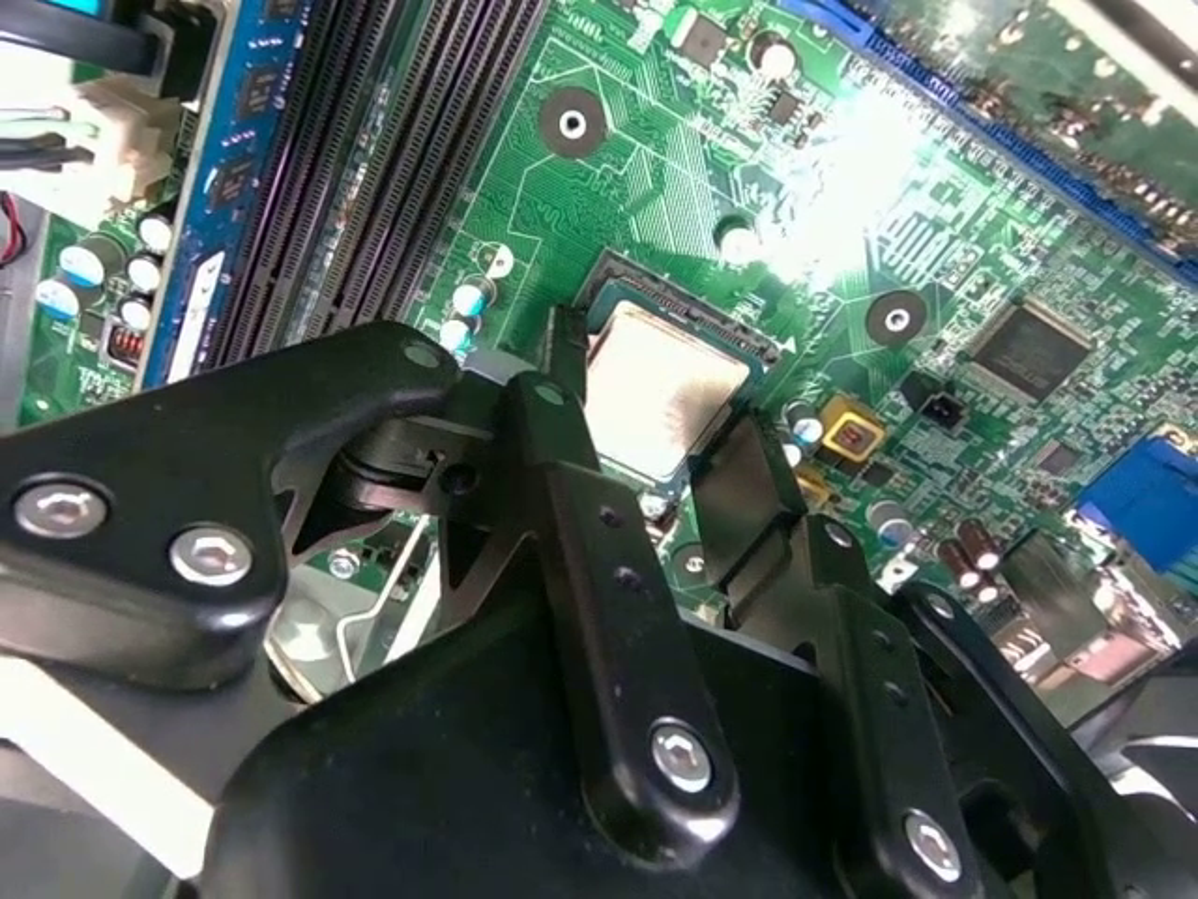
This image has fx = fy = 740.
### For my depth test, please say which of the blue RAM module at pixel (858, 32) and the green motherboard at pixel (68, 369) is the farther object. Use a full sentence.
Of the blue RAM module at pixel (858, 32) and the green motherboard at pixel (68, 369), the one with the larger depth is the green motherboard.

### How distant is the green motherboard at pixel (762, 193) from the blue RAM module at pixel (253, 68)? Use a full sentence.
The distance separating the blue RAM module at pixel (253, 68) and the green motherboard at pixel (762, 193) is roughly 8.8 cm.

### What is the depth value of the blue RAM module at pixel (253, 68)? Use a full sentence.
From where the picture was taken, the blue RAM module at pixel (253, 68) is about 10.6 cm away.

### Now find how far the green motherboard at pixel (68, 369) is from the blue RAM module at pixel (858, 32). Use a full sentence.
The actual distance between the blue RAM module at pixel (858, 32) and the green motherboard at pixel (68, 369) is close to 16.9 cm.

